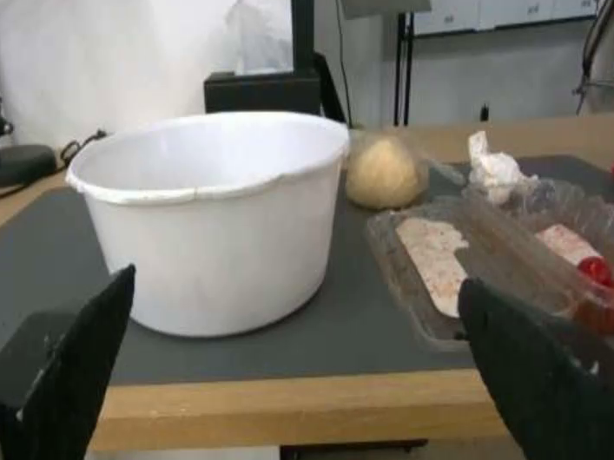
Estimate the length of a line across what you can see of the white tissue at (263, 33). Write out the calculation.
Actual size ≈ 10.1 cm
Opposite edges: (233, 35), (291, 32)
Size in the image = sqrt((291 - 233)^2 + (35 - 32)^2) = 58 px
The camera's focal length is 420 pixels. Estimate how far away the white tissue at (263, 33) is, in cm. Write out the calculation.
Distance from the camera = focal length * actual size / size in the image = 420 * 10.1 / 58 = 73.1 cm
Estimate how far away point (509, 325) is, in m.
0.102
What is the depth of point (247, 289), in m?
0.294
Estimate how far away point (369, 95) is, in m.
3.146
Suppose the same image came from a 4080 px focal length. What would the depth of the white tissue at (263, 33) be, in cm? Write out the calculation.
Distance from the camera = focal length * actual size / size in the image = 4080 * 10.1 / 58 = 710.5 cm
